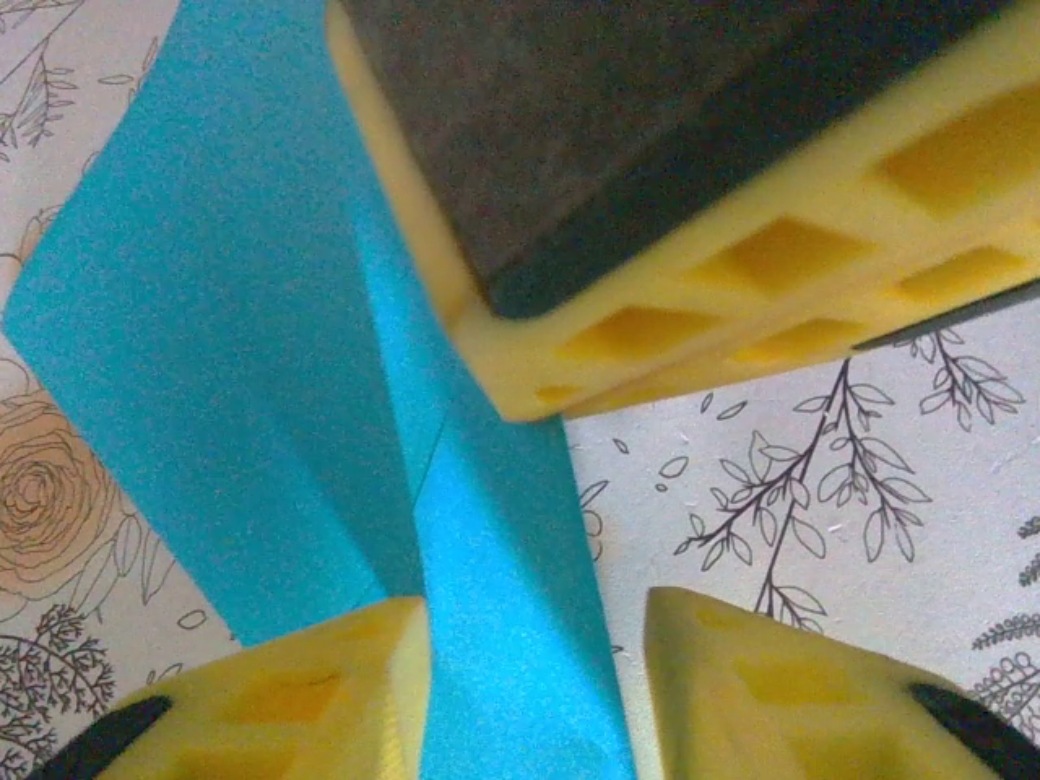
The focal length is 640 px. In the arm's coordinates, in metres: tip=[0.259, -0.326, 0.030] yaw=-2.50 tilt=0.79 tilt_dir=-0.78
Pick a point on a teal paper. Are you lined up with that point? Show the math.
Teal paper: at (218, 309)
Spot straight below the gripper: (548, 620)
Gap right in the image ≈ -0.068 m
Gap up in the image ≈ 0.061 m
Image right, in the arm's axes = (cos(yaw), sin(yaw)) = (cos(-2.50), sin(-2.50)) = (-0.801, -0.598)
Image up, in the arm's axes = (-sin(yaw), cos(yaw)) = (0.598, -0.801)
Move = gap right · image right + gap up · image up = -0.068 · (-0.801, -0.598) + 0.061 · (0.598, -0.801) = (0.091, -0.008) m
New position = tip + move = (0.259, -0.326) + (0.091, -0.008) = (0.350, -0.334) m
Distance to move = √(0.091² + (-0.008)²) = 0.091 m
Lined up (within 0.02 m)? 0.091 ≥ 0.02, so no
